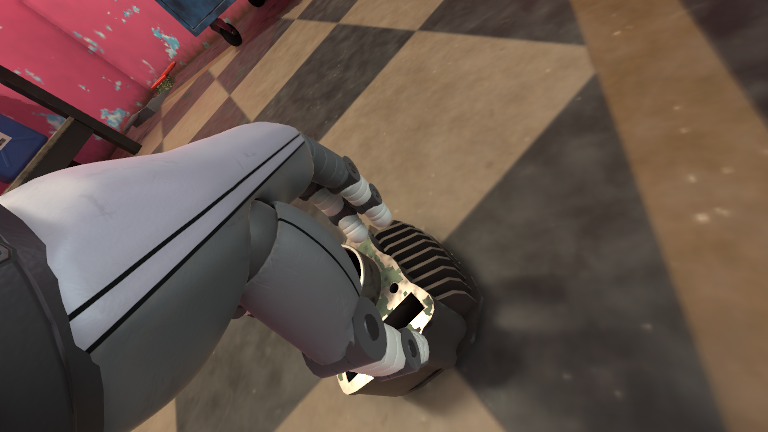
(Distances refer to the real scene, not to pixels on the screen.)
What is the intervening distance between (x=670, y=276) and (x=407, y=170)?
26.0cm

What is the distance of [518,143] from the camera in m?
0.313

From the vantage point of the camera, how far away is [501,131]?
0.332m

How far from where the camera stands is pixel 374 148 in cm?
44.2

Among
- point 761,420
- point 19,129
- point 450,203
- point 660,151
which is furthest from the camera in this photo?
point 19,129

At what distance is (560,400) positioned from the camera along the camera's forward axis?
0.202 metres

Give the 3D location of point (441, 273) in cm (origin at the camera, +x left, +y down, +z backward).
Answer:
(-4.5, 4.5, -24.3)

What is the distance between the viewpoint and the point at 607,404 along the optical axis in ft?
0.621

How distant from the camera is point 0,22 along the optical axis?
1524mm

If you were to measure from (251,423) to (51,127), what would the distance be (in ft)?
7.065

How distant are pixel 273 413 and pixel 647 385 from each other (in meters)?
0.324

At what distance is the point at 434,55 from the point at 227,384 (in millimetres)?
535

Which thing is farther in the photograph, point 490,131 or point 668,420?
point 490,131

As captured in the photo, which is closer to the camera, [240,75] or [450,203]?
[450,203]

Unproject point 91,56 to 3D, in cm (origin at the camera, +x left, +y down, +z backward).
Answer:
(172.0, -93.8, -180.9)

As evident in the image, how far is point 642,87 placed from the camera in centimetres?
27.0

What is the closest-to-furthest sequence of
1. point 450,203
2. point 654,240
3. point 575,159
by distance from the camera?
1. point 654,240
2. point 575,159
3. point 450,203

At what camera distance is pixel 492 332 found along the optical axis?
0.244m

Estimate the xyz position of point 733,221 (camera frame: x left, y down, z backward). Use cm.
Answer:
(-22.4, 0.4, -19.7)

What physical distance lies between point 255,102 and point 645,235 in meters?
0.869

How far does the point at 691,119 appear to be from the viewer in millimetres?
238

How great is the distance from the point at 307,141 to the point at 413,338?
9.5 centimetres

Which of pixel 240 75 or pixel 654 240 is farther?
pixel 240 75
